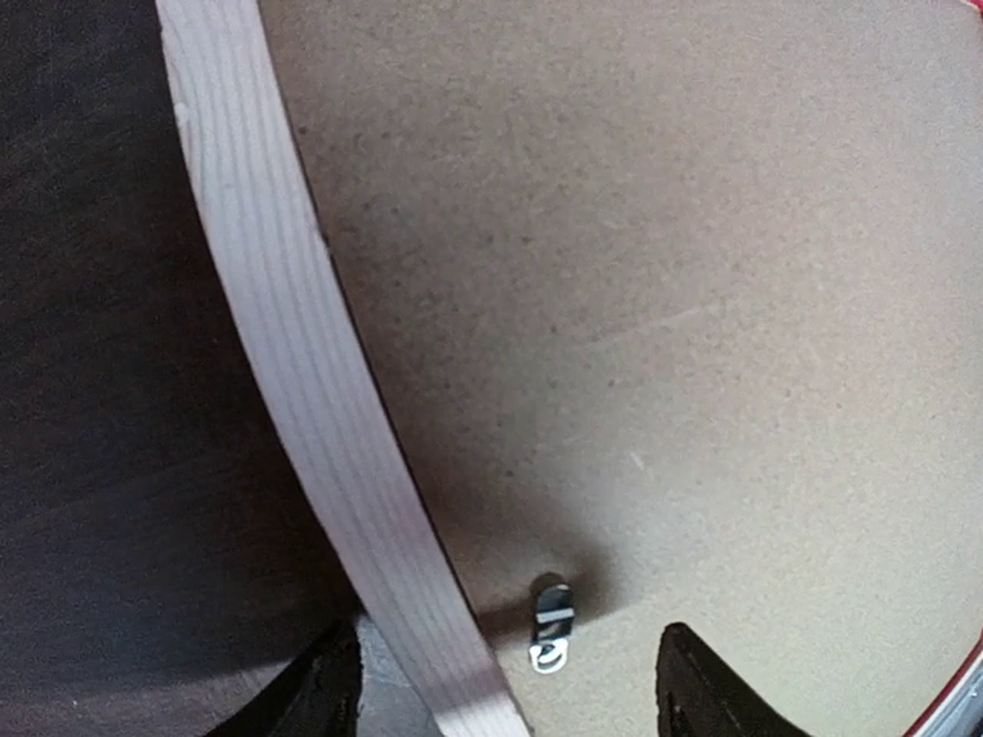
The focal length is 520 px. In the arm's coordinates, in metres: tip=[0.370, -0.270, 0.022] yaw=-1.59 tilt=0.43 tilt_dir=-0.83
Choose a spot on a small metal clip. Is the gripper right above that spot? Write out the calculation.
Small metal clip: at (552, 616)
Where the gripper would land: (489, 610)
Error right in the picture ≈ 0.016 m
Error up in the picture ≈ -0.005 m
Picture right, in the arm's axes = (cos(yaw), sin(yaw)) = (cos(-1.59), sin(-1.59)) = (-0.019, -1.000)
Picture up, in the arm's axes = (-sin(yaw), cos(yaw)) = (1.000, -0.019)
Move = error right × picture right + error up × picture up = 0.016 × (-0.019, -1.000) + (-0.005) × (1.000, -0.019) = (-0.005, -0.016) m
Goal = tip + move = (0.370, -0.270) + (-0.005, -0.016) = (0.365, -0.286) m
Distance to move = √((-0.005)² + (-0.016)²) = 0.017 m
Lined up (within 0.02 m)? 0.017 < 0.02, so yes
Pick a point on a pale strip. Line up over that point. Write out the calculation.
Pale strip: at (294, 340)
Where the gripper would land: (489, 610)
Error right in the picture ≈ -0.036 m
Error up in the picture ≈ 0.062 m
Picture right, in the arm's axes = (cos(yaw), sin(yaw)) = (cos(-1.59), sin(-1.59)) = (-0.019, -1.000)
Picture up, in the arm's axes = (-sin(yaw), cos(yaw)) = (1.000, -0.019)
Move = error right × picture right + error up × picture up = -0.036 × (-0.019, -1.000) + 0.062 × (1.000, -0.019) = (0.063, 0.035) m
Goal = tip + move = (0.370, -0.270) + (0.063, 0.035) = (0.433, -0.235) m
Distance to move = √(0.063² + 0.035²) = 0.072 m
Lined up before moving (within 0.02 m)? 0.072 ≥ 0.02, so no
